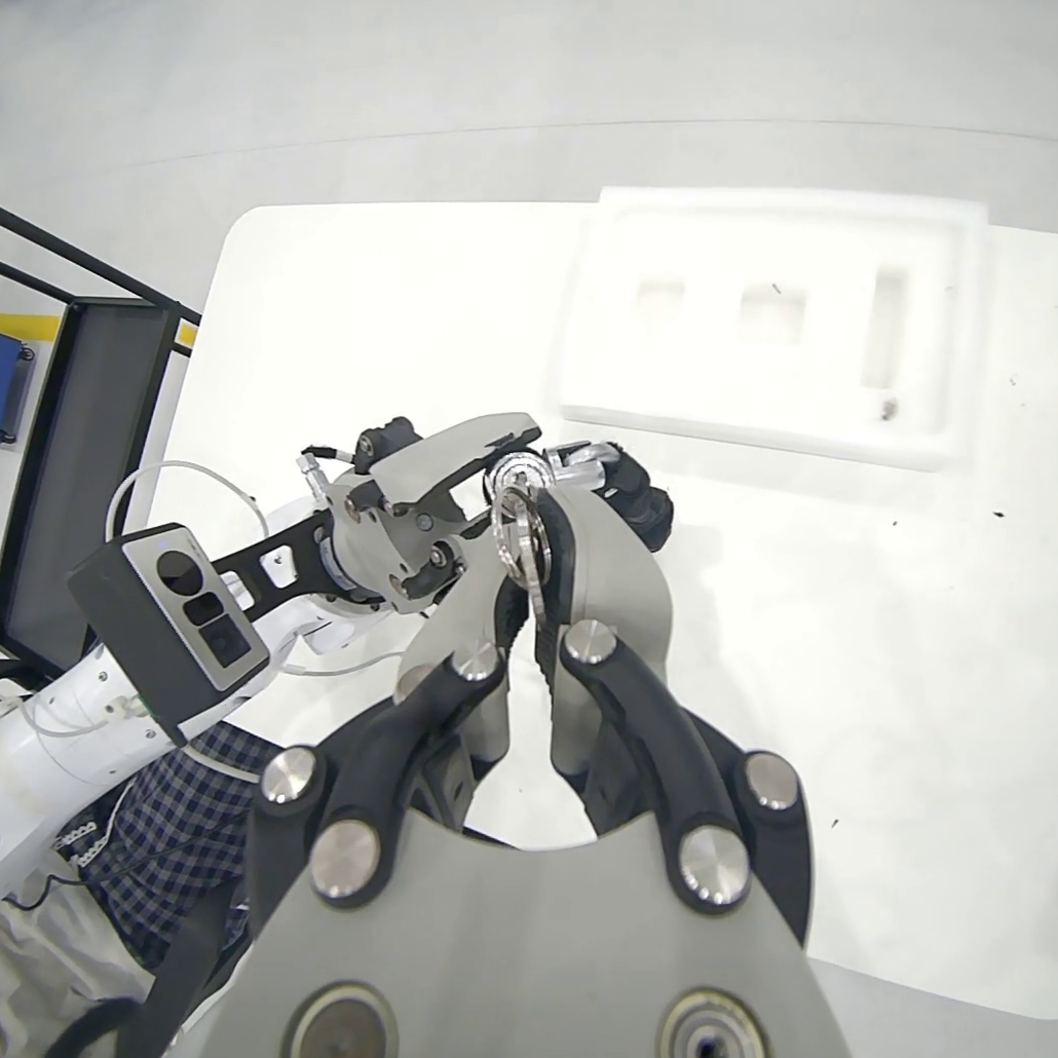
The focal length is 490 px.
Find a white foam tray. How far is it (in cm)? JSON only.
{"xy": [770, 433], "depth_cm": 38.5}
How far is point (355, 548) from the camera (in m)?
0.235
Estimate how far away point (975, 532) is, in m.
0.361
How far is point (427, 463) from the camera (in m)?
0.175
